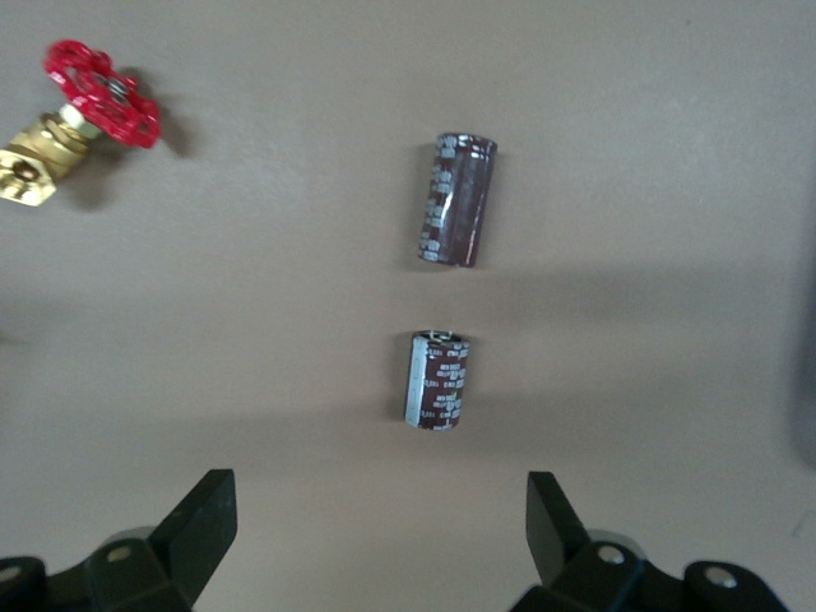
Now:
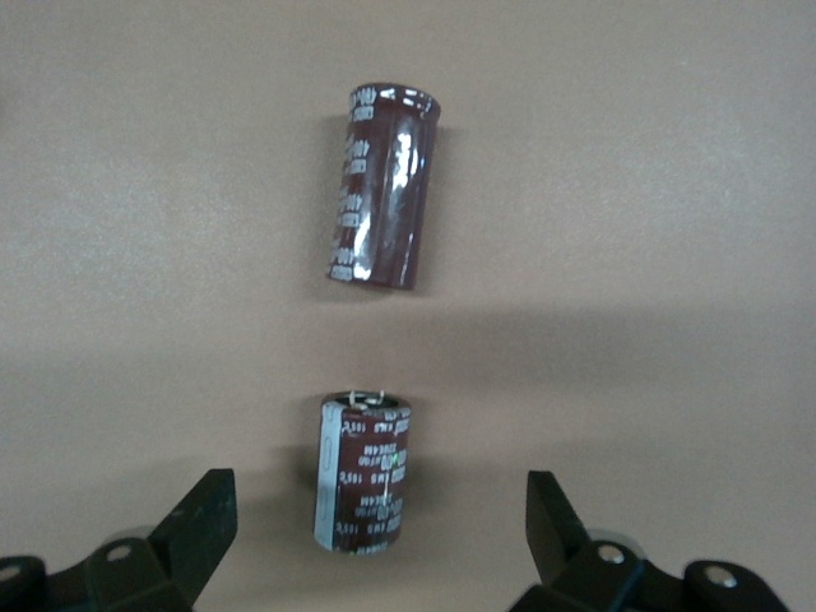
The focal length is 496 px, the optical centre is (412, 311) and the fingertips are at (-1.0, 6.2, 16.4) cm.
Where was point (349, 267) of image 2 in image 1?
[436, 253]
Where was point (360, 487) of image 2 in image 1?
[436, 389]
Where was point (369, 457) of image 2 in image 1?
[443, 371]
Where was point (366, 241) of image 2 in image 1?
[446, 237]
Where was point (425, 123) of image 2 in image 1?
[487, 158]
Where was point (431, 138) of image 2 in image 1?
[491, 168]
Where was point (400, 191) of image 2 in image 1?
[470, 205]
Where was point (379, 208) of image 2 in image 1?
[456, 216]
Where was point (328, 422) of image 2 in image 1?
[417, 349]
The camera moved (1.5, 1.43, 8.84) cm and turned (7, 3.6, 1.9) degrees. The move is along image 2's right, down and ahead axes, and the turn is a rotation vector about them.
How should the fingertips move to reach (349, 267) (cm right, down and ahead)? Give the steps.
In image 1: (436, 253)
Lens distortion: small
Corrected for the turn = (436, 253) rotated by (-7, -3.6, -1.9) degrees = (404, 314)
Parallax in x = 404 - 349 = 55 px
Pixels from centre = 404 - 412 = -8 px
Depth = (focal length * move right - pixels from centre * move ahead) / parallax = (496 * 1.5 - (-8) * 8.84) / 55 = (744 - (-70.72)) / 55 = 814.72 / 55 = 14.8 cm
Right of the camera = (x - centre x) * depth / focal length = (349 - 412) * 14.8 / 496 = -1.9 cm
Down from the camera = (y - centre y) * depth / focal length = (267 - 311) * 14.8 / 496 = -1.3 cm
From the fingertips = (right, down, depth) - fingertips = (-1.9, -1.3, 14.8) - (-1.0, 6.2, 16.4) = (-0.9, -7.5, -1.6) cm
Between the fingers? no
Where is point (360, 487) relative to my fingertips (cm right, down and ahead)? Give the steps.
In image 1: (436, 389)
Lens distortion: small
Corrected for the turn = (436, 389) rotated by (-7, -3.6, -1.9) degrees = (409, 452)
Parallax in x = 409 - 360 = 49 px
Pixels from centre = 409 - 412 = -3 px
Depth = (focal length * move right - pixels from centre * move ahead) / parallax = (496 * 1.5 - (-3) * 8.84) / 49 = (744 - (-26.52)) / 49 = 770.52 / 49 = 15.7 cm
Right of the camera = (x - centre x) * depth / focal length = (360 - 412) * 15.7 / 496 = -1.6 cm
Down from the camera = (y - centre y) * depth / focal length = (487 - 311) * 15.7 / 496 = 5.6 cm
From the fingertips = (right, down, depth) - fingertips = (-1.6, 5.6, 15.7) - (-1.0, 6.2, 16.4) = (-0.6, -0.6, -0.7) cm
Between the fingers? yes
